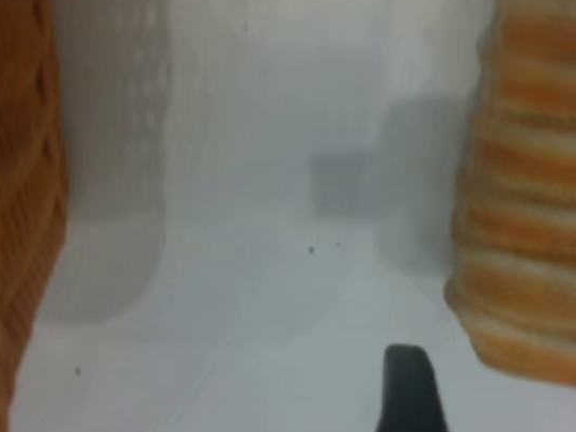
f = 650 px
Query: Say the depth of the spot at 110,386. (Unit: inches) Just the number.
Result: 9.7
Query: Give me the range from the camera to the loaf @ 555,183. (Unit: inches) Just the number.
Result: 6.2
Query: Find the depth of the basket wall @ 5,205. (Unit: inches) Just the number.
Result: 5.8
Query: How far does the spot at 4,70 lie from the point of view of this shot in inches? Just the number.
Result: 6.0
